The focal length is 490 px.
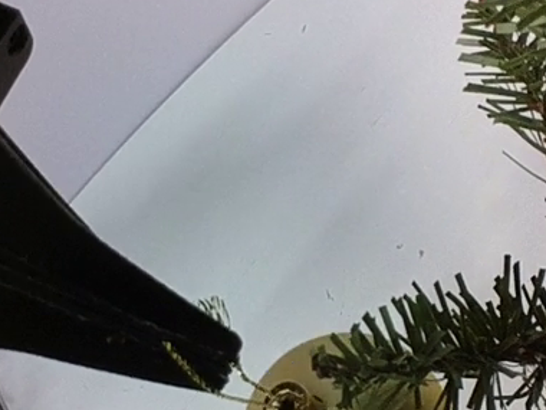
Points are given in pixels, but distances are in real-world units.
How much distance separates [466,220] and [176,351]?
1.012 feet

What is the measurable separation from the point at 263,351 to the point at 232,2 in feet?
1.375

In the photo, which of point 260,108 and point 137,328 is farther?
point 260,108

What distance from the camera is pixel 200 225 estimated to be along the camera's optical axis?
430mm

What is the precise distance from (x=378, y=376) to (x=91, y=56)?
1.563 ft

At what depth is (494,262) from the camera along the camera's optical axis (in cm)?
31.2

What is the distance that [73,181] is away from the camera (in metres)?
0.515

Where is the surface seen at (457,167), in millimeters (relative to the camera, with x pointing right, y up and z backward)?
(143, 30, -365)

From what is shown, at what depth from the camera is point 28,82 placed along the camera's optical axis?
435mm

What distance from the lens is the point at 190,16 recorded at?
0.536 metres

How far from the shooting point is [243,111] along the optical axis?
1.615 feet

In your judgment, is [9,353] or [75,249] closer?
[75,249]

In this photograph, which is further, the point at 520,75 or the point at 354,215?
the point at 354,215

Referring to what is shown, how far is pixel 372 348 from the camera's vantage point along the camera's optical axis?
87 millimetres

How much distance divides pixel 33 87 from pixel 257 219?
0.853 feet

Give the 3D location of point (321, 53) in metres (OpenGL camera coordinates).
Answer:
(0.050, 0.157, -0.499)

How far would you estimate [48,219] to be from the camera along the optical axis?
0.062 meters

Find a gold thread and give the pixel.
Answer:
(193, 377)
